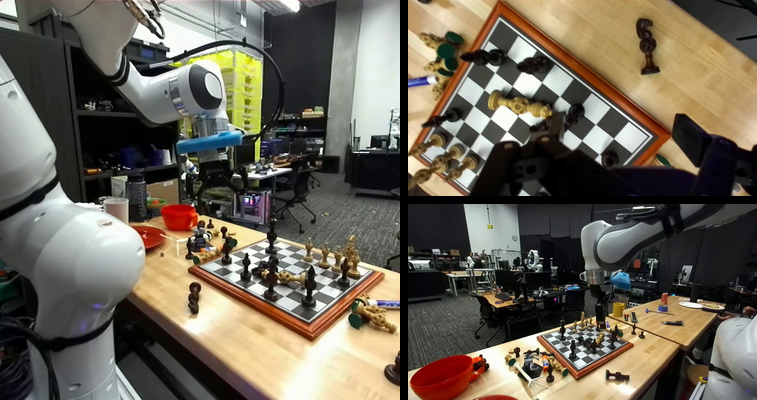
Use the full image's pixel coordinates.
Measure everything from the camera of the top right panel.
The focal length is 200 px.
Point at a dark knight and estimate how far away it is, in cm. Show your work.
Pixel: (647, 45)
Edges: (644, 17), (650, 73)
Apparent size = √((650 - 644)² + (73 - 17)²) = 56 px
Physical size ≈ 8.7 cm
Distance from the camera = focal length · physical size / apparent size = 200 · 8.7 / 56 = 31.1 cm
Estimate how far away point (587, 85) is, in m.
0.339
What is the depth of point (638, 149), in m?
0.343
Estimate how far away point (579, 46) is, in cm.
34.5
